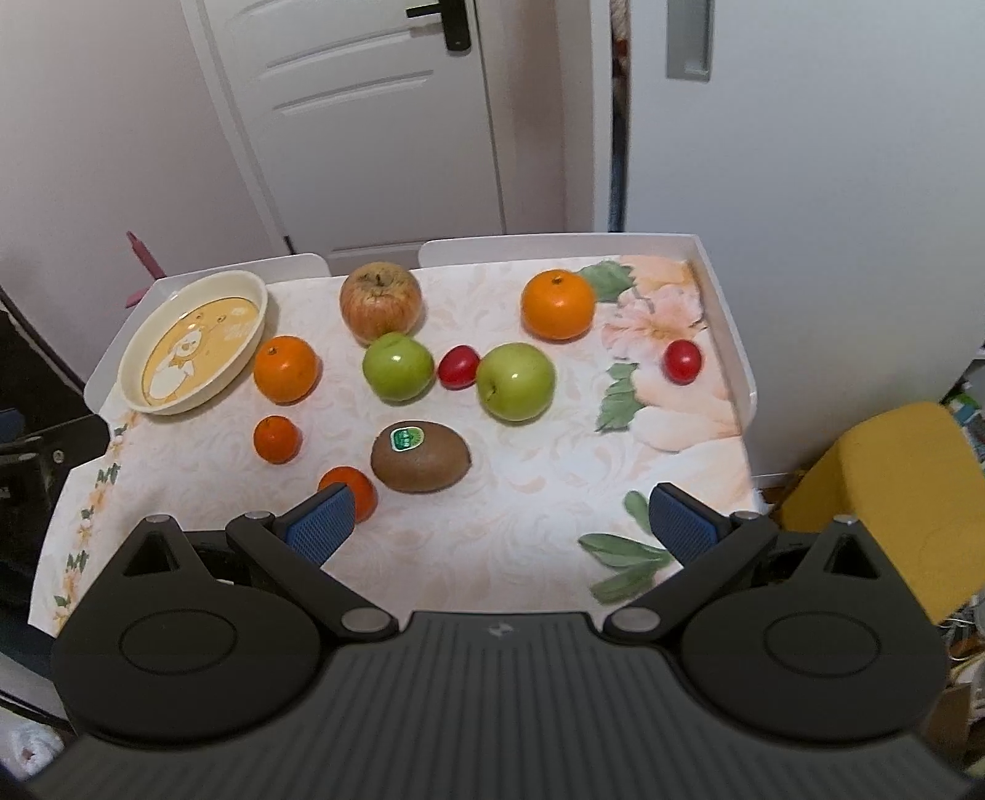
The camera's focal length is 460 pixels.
In the camera's frame, moving the white cabinet at (801, 154) to where the red-yellow apple at (380, 300) is takes 43 cm to the left, 18 cm down and 3 cm back.
The side of the image the white cabinet at (801, 154) must move toward to reach the kiwi at (420, 456) is the left.
Sliding the red-yellow apple at (380, 300) over to the kiwi at (420, 456) would move it in the image in this vertical direction: down.
